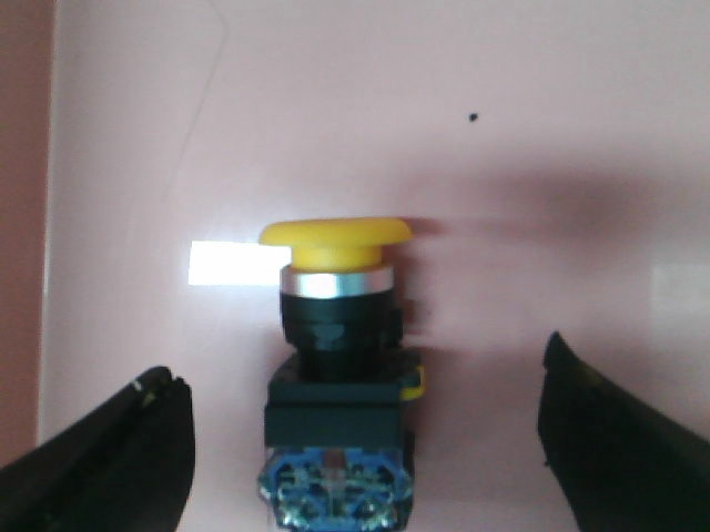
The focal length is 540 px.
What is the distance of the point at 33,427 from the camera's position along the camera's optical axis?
0.168 meters

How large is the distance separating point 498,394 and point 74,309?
132mm

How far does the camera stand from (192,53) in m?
0.169

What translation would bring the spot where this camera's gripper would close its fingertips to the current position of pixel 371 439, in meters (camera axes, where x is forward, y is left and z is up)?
(0.012, -0.002, -0.012)

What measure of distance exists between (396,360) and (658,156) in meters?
0.093

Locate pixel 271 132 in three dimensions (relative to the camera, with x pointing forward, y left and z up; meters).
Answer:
(0.166, 0.024, 0.037)

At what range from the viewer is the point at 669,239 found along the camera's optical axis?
15.4 cm

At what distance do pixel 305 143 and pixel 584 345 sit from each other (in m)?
0.100

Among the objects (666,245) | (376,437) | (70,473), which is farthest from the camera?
(666,245)

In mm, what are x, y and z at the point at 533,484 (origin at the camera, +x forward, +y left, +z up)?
(157, -52, -66)

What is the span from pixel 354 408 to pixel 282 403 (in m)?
0.018

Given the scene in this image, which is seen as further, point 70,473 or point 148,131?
point 148,131

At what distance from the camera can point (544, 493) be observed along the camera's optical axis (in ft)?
0.516

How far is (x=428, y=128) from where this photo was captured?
0.161 m

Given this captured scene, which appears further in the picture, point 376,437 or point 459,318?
point 459,318

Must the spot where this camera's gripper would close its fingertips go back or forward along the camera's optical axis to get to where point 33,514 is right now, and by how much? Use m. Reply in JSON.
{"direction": "back", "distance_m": 0.050}

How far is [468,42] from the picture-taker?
16.0 centimetres

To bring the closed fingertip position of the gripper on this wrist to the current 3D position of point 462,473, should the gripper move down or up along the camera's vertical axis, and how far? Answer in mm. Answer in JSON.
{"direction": "down", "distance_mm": 32}

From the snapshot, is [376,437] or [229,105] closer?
[376,437]

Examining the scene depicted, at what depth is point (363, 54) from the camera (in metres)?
0.163

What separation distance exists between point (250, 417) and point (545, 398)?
9.0 cm

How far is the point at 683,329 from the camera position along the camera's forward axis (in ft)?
0.503

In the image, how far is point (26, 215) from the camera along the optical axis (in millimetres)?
162

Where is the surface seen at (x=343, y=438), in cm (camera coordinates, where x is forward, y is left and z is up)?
(13.0, 0.2, -4.4)

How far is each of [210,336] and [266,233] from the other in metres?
0.050

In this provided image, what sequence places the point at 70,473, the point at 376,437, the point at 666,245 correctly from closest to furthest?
the point at 70,473, the point at 376,437, the point at 666,245

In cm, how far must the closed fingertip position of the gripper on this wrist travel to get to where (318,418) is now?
1.9
